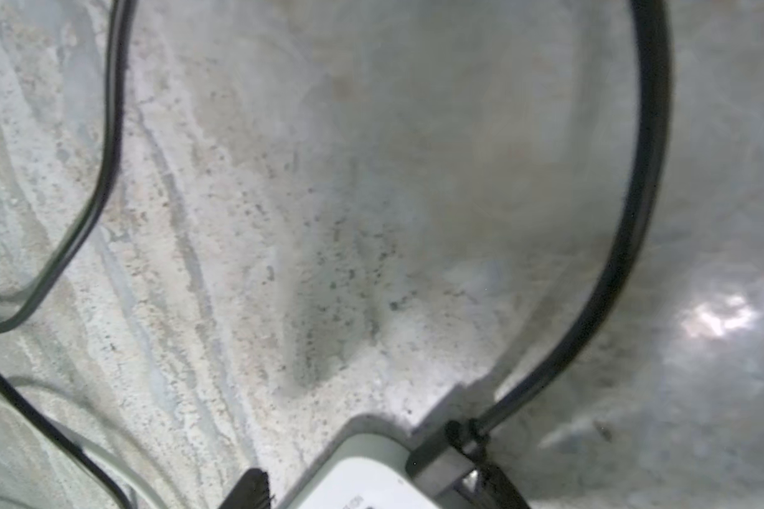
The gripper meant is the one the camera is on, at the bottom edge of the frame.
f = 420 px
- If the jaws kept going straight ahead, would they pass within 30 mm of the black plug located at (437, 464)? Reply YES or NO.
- YES
